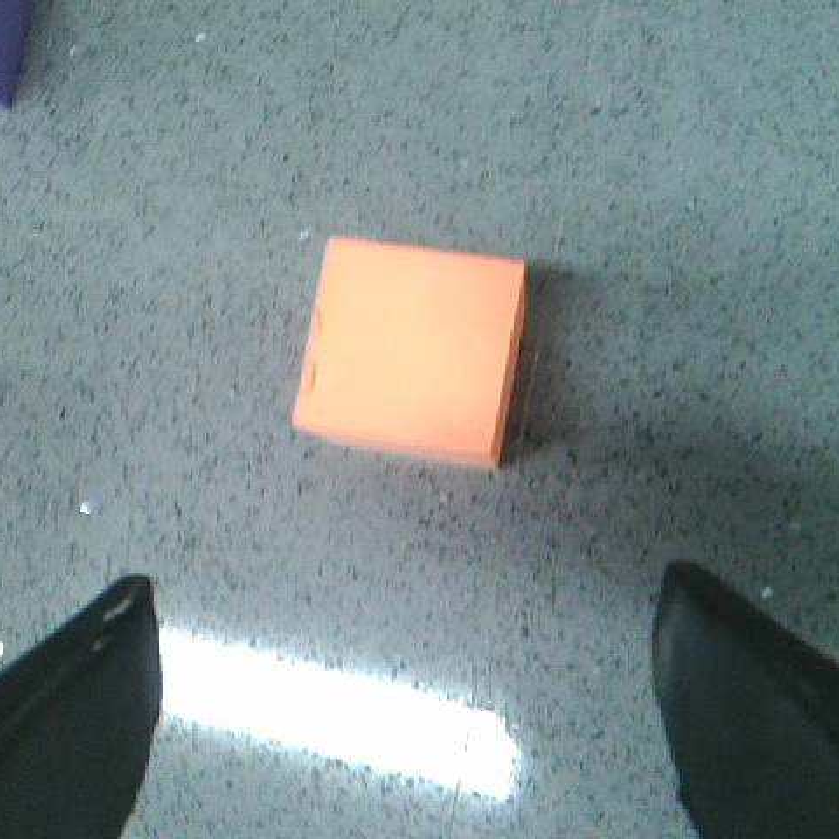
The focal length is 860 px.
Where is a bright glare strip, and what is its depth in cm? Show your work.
Location: (341, 708)
Edge pixels: (327, 757), (349, 672)
Span in pixels = √((349 - 327)² + (757 - 672)²) = 88 px
Real span ≈ 2.9 cm
Depth = focal length × real span / span in pixels = 860 × 2.9 / 88 = 28.3 cm
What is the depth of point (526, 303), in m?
0.31
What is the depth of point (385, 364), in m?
0.25
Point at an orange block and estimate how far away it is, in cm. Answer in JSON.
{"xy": [411, 352], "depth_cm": 25.2}
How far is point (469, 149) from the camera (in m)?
0.33
